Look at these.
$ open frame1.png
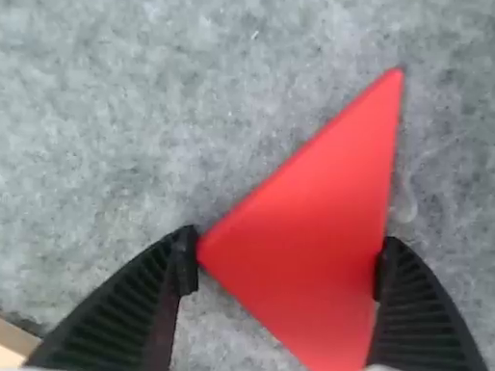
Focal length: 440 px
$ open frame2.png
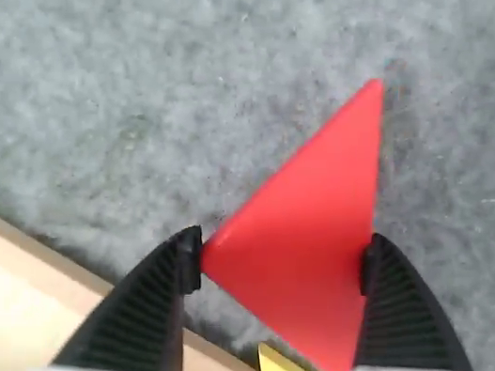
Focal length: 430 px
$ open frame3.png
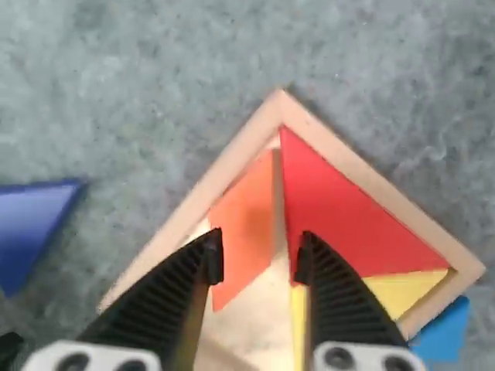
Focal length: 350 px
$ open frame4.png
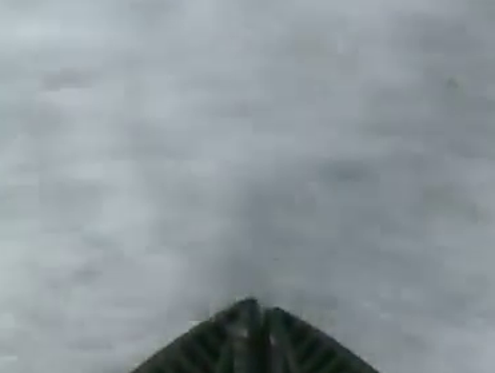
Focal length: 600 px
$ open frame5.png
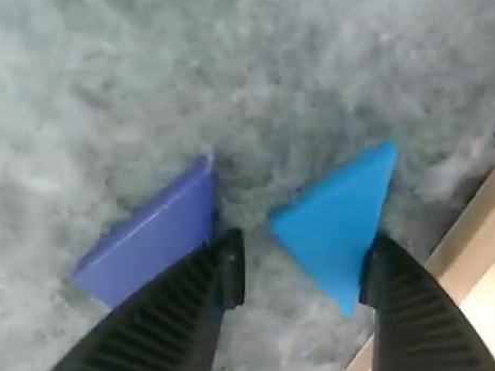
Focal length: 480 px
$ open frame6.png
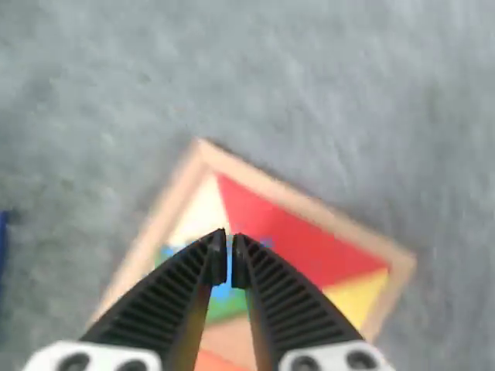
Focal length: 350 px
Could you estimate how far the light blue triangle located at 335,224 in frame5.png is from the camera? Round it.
0.12 m.
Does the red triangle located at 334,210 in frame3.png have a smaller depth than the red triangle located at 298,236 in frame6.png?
Yep.
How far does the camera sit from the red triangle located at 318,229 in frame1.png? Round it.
0.12 m.
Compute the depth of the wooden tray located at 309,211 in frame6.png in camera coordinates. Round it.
0.17 m.
